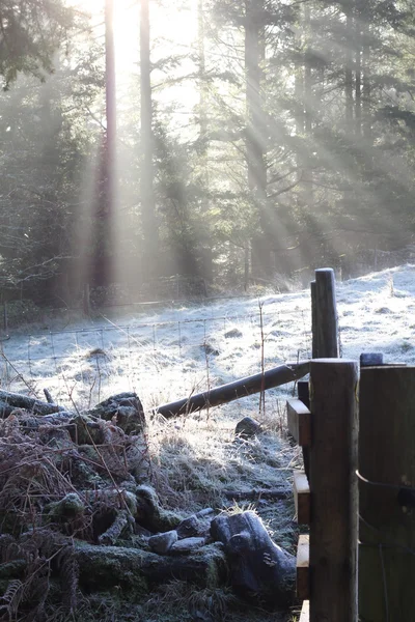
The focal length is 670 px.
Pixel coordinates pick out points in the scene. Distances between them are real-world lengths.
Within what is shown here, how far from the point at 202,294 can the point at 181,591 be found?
59.8ft

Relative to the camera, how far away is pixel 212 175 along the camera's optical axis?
30.2 m

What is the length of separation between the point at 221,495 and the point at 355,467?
3.42 meters

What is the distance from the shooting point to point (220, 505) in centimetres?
523

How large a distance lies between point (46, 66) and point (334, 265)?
21278 mm

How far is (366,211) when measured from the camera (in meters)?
26.7

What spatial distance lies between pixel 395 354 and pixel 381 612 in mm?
8556

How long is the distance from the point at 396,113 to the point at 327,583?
27.4m

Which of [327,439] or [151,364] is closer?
[327,439]

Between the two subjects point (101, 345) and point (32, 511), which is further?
point (101, 345)

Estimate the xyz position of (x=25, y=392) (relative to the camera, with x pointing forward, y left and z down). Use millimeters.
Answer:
(8945, 2428, 1086)

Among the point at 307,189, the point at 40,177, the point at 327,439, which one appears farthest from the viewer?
the point at 307,189

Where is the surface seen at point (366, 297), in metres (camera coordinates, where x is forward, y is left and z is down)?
(15.95, -3.79, -0.33)

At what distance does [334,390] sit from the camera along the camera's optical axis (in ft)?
6.89

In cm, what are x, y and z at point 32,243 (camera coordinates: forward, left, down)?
(1933, 504, -196)

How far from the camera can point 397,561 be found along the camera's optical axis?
1988 millimetres

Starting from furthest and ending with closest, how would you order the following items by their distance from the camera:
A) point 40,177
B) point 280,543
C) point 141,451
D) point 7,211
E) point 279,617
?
point 40,177, point 7,211, point 141,451, point 280,543, point 279,617

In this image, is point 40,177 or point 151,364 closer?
point 151,364

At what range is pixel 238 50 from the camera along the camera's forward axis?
2562 centimetres

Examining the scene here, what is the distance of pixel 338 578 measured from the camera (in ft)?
7.13

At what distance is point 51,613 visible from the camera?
12.3 ft

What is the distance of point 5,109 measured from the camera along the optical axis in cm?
2323

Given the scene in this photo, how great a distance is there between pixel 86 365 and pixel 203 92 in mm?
15712
